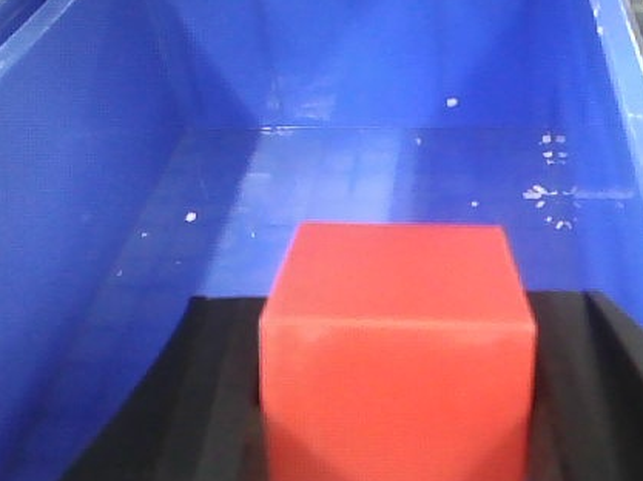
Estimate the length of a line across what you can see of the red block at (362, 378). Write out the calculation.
Real size: about 3.4 cm
Edges: (259, 378), (534, 378)
Size in pixels = 534 - 259 = 275 px
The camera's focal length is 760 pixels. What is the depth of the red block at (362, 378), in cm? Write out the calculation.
Distance from the camera = focal length * real size / size in pixels = 760 * 3.4 / 275 = 9.4 cm
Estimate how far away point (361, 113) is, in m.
0.622
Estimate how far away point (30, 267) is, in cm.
43.0
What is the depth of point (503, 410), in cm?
9.6
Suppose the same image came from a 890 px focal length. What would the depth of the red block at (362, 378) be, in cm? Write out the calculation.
Distance from the camera = focal length * real size / size in pixels = 890 * 3.4 / 275 = 11.0 cm
